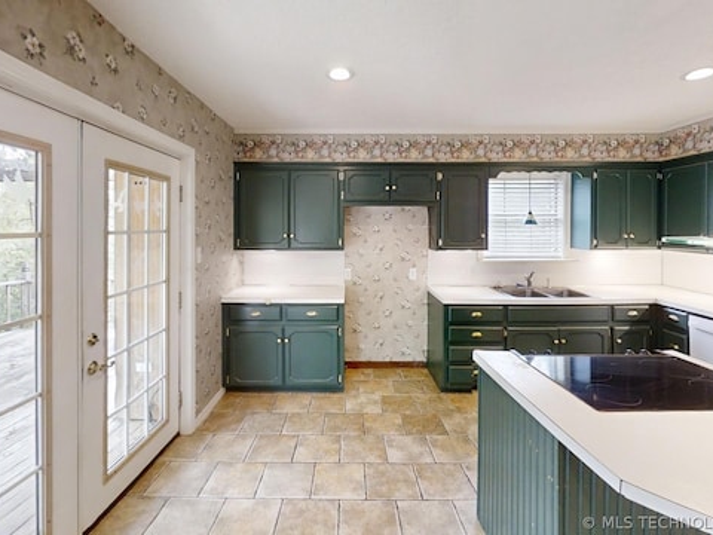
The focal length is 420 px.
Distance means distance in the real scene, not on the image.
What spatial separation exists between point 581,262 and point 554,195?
2.50 ft

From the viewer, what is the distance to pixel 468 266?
453cm

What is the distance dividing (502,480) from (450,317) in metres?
2.09

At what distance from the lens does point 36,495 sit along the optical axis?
68.5 inches

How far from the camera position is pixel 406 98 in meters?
3.20

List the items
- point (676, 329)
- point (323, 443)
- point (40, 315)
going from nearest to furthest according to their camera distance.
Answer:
point (40, 315) < point (323, 443) < point (676, 329)

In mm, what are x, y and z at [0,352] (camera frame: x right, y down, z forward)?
(-1308, 314, 1526)

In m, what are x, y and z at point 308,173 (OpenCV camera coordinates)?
(-0.48, -0.93, 4.16)

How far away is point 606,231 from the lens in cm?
420

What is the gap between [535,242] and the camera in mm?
4558

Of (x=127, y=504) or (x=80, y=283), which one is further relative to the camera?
(x=127, y=504)

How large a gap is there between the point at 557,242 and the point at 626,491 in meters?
3.94

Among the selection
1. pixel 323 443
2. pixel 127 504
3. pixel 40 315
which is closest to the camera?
pixel 40 315

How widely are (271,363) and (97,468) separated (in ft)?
6.05

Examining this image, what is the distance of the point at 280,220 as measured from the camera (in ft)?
13.7

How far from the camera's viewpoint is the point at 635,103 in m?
3.34

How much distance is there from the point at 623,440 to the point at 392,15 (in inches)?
76.4

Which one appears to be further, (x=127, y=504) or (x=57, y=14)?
(x=127, y=504)

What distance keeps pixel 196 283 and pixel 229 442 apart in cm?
118

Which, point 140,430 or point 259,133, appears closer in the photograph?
point 140,430

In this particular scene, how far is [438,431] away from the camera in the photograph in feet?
10.5

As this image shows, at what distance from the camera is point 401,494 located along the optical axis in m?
2.43

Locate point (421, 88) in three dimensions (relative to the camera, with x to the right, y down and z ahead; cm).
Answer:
(45, -126, 297)
